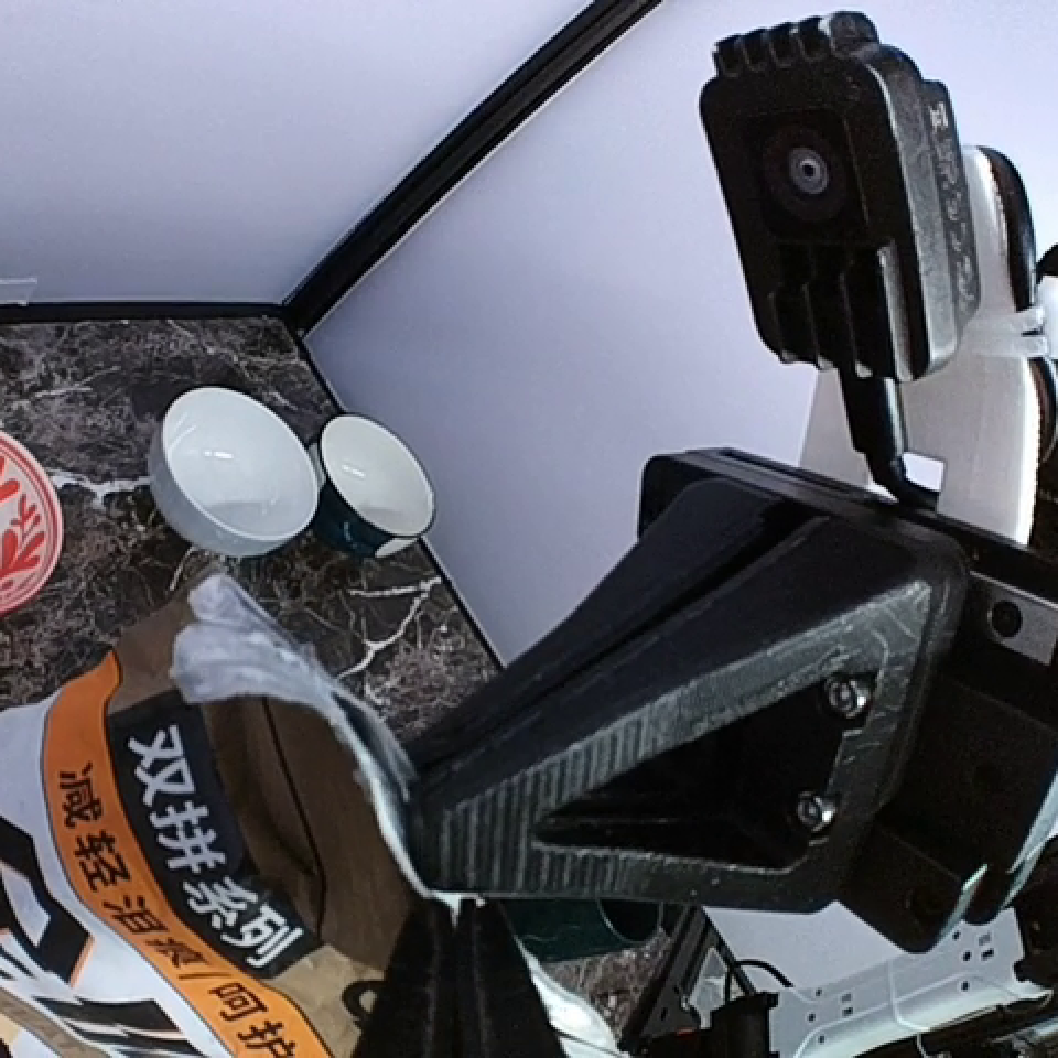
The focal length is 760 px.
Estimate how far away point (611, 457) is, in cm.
65.2
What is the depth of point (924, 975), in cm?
33.6
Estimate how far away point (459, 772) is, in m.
0.09
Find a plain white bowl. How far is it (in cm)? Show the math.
Pixel: (230, 468)
Endpoints: (165, 412), (293, 539)
Span in the image = √((293 - 165)² + (539 - 412)²) = 180 px
Actual span ≈ 11.5 cm
Depth = focal length · actual span / span in the image = 760 · 11.5 / 180 = 48.6 cm
